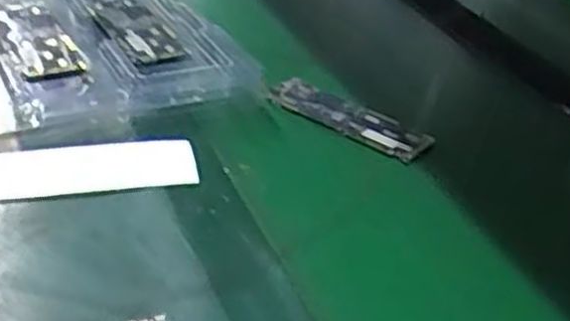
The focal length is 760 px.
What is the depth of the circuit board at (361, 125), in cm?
54.5
